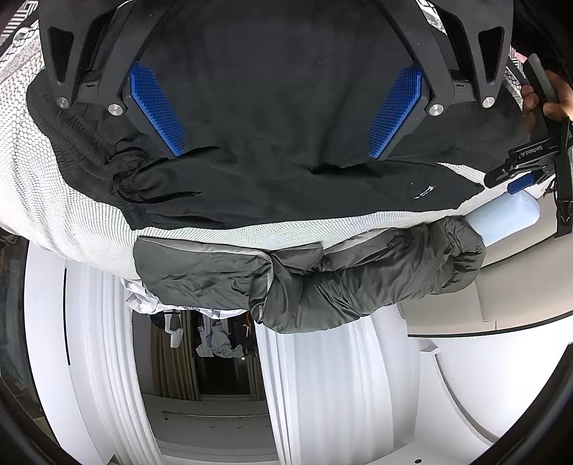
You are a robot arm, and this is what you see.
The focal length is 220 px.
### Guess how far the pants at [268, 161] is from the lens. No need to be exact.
Around 25cm

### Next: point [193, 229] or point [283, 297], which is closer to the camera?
Point [193, 229]

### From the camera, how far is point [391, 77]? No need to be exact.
Around 16cm

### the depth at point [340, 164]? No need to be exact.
Around 28cm

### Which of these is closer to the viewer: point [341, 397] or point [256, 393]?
Point [341, 397]

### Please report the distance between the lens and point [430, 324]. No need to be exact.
Around 162cm

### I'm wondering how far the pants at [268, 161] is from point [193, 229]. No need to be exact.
Around 34cm

